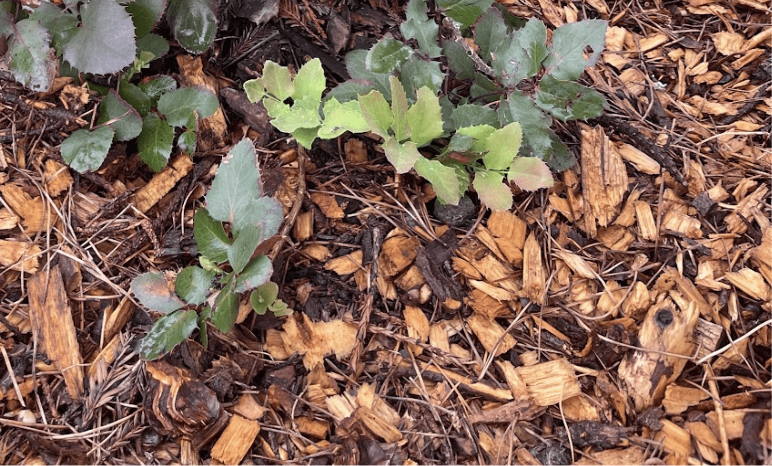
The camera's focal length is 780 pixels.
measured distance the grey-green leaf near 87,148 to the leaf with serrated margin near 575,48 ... 30.0 centimeters
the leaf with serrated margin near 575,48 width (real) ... 3.1 centimeters
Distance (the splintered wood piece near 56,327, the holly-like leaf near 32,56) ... 16.2 centimeters
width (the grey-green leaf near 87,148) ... 2.6 centimeters
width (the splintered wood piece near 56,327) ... 2.2 centimeters
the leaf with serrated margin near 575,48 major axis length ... 4.5 centimeters
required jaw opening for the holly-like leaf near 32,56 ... 2.8 centimeters
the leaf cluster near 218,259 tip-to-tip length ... 12.9 centimeters
